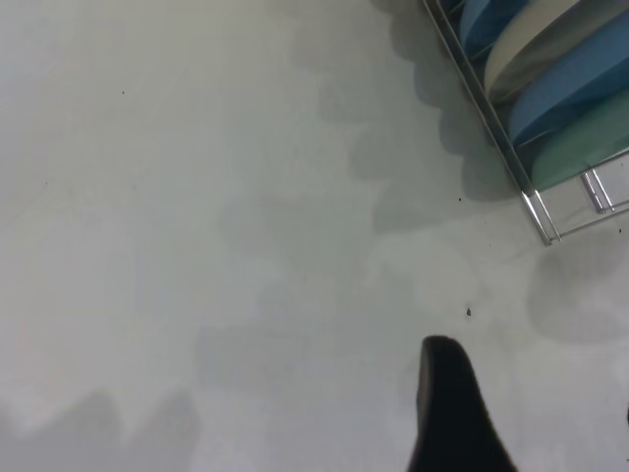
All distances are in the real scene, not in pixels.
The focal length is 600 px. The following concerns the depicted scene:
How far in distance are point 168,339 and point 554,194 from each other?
33.9 centimetres

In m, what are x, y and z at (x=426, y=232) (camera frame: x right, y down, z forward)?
(0.068, -0.007, 0.392)

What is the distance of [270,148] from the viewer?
0.34m

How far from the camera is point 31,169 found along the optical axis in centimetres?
27.0

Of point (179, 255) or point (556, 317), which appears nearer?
point (179, 255)

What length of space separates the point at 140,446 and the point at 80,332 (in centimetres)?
5.5

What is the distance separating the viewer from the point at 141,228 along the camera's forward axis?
28.8 cm

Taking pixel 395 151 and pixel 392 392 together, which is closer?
pixel 392 392

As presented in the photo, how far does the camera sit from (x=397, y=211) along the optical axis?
383 mm

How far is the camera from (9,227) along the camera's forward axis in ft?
0.84

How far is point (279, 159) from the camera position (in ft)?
1.13

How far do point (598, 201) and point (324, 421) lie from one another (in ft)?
1.09

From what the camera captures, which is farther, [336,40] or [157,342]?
[336,40]

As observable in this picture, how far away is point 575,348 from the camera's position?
1.439 feet

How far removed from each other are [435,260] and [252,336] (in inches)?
5.67

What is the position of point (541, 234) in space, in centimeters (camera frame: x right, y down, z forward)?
(16.5, -0.7, 45.5)

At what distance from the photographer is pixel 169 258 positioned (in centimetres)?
29.2

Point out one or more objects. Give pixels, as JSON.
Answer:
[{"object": "silver wire plate rack", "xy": [536, 202]}]
